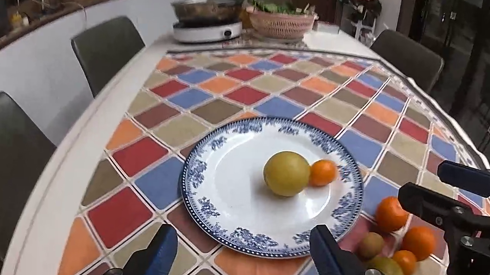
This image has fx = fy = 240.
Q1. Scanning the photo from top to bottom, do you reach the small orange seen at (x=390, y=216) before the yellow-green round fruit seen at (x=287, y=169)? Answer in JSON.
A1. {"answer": "no"}

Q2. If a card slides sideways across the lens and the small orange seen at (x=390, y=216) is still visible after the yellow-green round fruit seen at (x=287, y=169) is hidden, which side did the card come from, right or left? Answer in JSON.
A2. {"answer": "left"}

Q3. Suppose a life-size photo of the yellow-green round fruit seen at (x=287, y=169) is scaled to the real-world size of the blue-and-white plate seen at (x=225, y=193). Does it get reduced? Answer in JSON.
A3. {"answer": "no"}

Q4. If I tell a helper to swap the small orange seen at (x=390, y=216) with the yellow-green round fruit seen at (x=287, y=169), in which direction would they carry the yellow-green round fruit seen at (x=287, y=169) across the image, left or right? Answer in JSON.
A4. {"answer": "right"}

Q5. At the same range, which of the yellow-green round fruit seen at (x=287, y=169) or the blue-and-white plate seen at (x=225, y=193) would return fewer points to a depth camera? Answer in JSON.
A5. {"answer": "the yellow-green round fruit"}

